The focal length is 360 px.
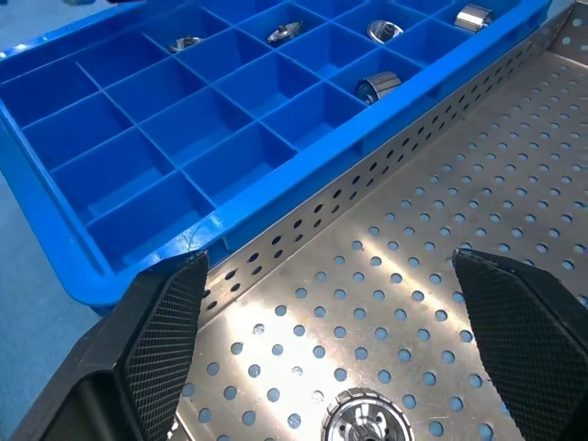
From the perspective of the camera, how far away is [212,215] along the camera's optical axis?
16.8 cm

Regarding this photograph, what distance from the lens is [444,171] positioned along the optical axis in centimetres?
26.0

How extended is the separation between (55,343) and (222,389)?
0.10 metres

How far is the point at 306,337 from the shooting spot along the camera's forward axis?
0.20m

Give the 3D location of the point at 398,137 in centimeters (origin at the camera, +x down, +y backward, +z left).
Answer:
(-5.1, -22.4, -6.9)

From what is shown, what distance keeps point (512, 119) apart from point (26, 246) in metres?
0.36

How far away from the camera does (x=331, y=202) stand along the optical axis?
0.714ft

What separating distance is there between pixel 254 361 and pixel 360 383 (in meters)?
0.06

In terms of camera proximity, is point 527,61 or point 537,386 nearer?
point 537,386

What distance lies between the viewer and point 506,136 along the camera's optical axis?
0.28 meters

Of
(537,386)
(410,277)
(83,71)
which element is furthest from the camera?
(83,71)

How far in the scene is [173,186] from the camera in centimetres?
21.3

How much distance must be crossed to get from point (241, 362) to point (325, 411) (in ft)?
0.16

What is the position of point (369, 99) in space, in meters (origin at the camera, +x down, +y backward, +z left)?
(-0.086, -0.258, -0.059)

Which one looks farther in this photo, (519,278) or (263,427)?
(263,427)

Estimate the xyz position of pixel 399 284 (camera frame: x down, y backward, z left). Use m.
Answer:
(0.038, -0.215, -0.067)

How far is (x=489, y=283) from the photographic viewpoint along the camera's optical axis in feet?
0.28

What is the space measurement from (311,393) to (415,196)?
14.5 cm

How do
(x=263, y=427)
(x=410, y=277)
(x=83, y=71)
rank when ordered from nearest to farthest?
(x=263, y=427) < (x=410, y=277) < (x=83, y=71)

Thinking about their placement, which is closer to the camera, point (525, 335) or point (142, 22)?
point (525, 335)

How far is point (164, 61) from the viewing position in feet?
0.89

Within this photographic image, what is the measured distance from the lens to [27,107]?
26.7 cm
